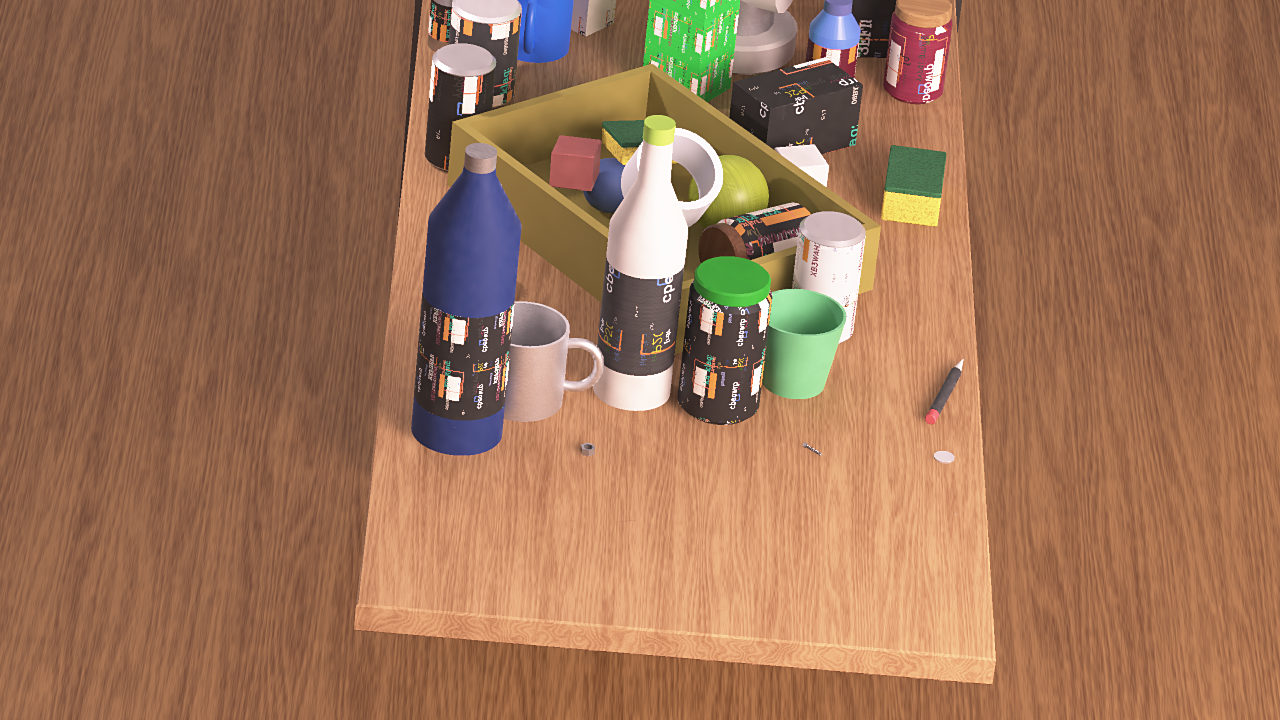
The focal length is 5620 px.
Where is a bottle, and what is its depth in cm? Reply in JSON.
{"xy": [643, 281], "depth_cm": 539.5}
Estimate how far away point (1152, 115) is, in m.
7.59
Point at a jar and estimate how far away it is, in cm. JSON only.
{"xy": [725, 340], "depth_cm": 540.7}
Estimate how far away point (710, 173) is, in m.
5.69
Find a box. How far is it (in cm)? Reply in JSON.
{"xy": [800, 106], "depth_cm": 588.1}
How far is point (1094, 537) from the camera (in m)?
6.70
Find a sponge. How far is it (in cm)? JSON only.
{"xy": [913, 185], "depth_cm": 581.6}
